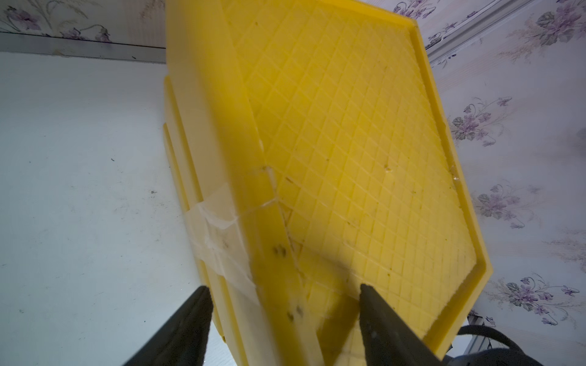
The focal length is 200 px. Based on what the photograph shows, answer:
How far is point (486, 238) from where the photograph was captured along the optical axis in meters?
0.585

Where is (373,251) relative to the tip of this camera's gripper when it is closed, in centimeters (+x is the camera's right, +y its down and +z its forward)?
(4.3, -1.6, 1.1)

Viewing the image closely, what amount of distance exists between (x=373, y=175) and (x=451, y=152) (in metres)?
0.097

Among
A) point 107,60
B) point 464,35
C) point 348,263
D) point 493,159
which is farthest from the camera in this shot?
point 493,159

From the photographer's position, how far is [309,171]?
0.306 ft

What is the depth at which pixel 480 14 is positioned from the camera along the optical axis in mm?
474

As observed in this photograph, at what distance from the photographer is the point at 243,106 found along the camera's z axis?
0.074 metres

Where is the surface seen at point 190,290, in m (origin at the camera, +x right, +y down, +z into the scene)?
(-0.120, 0.125, 0.248)

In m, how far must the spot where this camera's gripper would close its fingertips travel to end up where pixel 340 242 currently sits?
0.033

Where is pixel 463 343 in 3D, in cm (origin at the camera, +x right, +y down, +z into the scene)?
(46.0, 40.4, 54.3)

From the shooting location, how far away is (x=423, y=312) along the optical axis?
0.119 m

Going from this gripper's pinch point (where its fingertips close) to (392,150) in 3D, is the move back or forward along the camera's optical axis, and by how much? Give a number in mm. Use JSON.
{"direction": "forward", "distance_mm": 35}

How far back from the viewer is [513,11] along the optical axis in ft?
1.485

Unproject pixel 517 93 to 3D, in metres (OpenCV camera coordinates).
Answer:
(0.538, -0.194, 0.483)

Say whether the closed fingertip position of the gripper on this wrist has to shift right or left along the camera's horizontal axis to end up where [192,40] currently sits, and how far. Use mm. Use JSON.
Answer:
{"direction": "left", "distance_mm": 36}

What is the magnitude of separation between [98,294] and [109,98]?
0.202 metres

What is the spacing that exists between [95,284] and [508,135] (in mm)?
829

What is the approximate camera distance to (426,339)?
115 millimetres

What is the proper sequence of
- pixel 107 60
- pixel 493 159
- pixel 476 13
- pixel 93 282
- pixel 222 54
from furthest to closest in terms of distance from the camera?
pixel 493 159 → pixel 476 13 → pixel 107 60 → pixel 93 282 → pixel 222 54

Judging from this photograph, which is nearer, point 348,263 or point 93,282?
point 348,263

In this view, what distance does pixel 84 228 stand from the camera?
0.211 metres

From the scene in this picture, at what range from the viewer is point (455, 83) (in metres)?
0.565

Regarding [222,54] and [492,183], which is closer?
[222,54]

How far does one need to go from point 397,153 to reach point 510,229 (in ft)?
2.218

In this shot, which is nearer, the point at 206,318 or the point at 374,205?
the point at 206,318

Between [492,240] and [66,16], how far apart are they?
948 millimetres

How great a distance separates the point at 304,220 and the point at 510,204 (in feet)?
2.386
